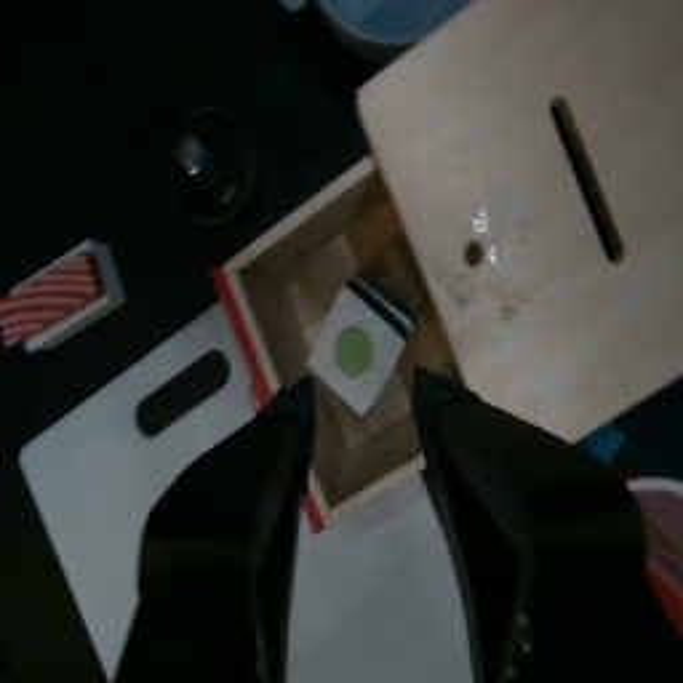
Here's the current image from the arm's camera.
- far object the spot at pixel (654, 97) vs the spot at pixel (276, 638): the spot at pixel (654, 97)
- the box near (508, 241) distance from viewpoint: 198 millimetres
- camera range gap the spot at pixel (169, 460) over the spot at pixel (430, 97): 130 millimetres
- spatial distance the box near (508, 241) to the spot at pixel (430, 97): 64 millimetres
